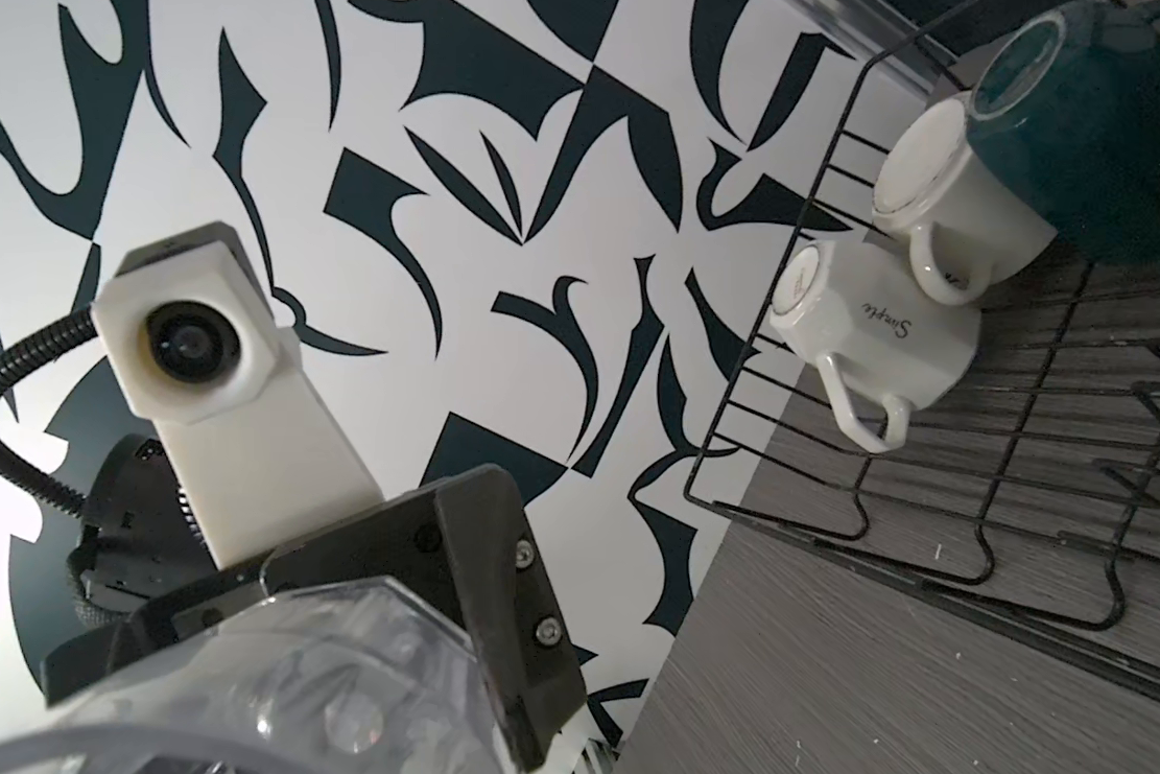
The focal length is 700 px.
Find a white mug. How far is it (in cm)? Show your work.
Pixel: (971, 235)
Edge pixels: (904, 134), (1000, 279)
Size in the image = √((1000 − 904)² + (279 − 134)²) = 174 px
Actual size ≈ 10.4 cm
Depth = focal length × actual size / size in the image = 700 × 10.4 / 174 = 41.8 cm
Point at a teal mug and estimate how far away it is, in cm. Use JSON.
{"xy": [1117, 131], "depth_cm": 31.0}
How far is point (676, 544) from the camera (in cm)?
73.4
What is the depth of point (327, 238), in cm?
62.4
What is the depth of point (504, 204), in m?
0.641
